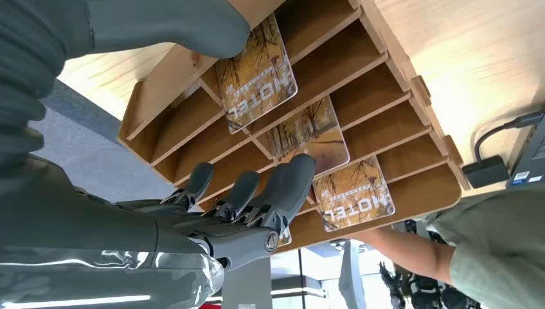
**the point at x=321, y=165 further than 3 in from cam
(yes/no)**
yes

